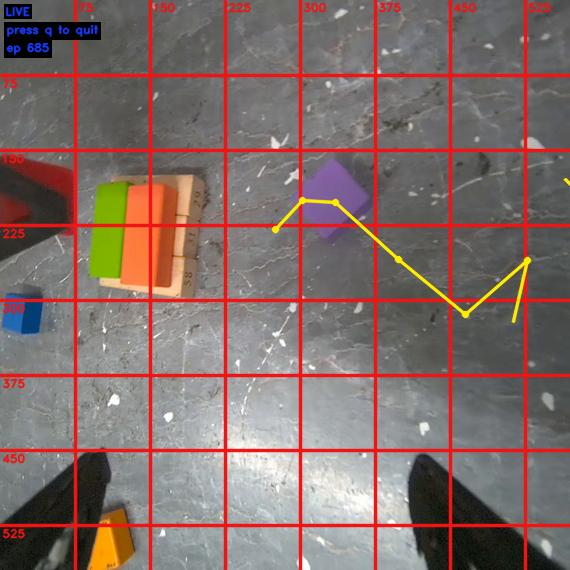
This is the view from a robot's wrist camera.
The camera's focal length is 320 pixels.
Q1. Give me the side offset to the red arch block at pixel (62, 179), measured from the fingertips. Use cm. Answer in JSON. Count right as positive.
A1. {"right_cm": -8.8}

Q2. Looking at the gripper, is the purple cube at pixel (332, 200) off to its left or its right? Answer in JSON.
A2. {"value": "right"}

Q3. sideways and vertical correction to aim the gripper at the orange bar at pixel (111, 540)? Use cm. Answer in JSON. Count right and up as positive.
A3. {"right_cm": -9.6, "up_cm": -15.2}

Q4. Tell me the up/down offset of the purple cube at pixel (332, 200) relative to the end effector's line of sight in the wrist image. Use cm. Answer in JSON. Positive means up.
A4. {"up_cm": 5.0}

